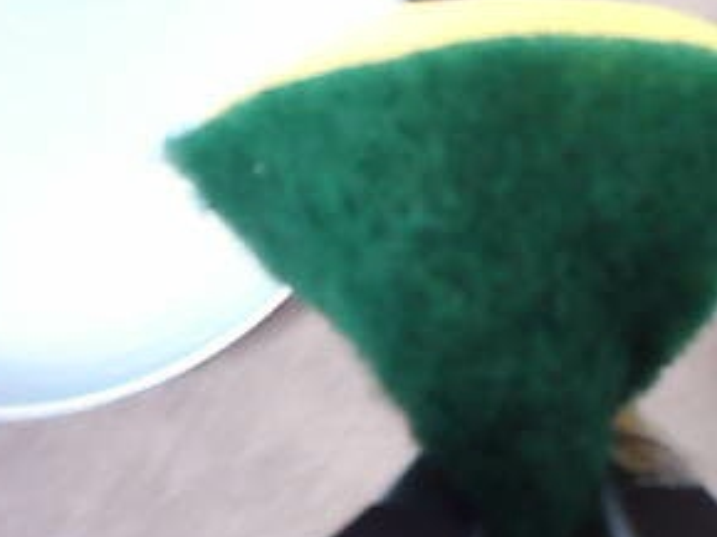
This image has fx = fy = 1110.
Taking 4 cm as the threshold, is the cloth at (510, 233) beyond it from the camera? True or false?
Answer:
true
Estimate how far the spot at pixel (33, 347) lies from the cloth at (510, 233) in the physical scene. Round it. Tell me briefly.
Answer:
Estimated: 25 cm.
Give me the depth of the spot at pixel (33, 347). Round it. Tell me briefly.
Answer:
Roughly 32 cm from the viewpoint.
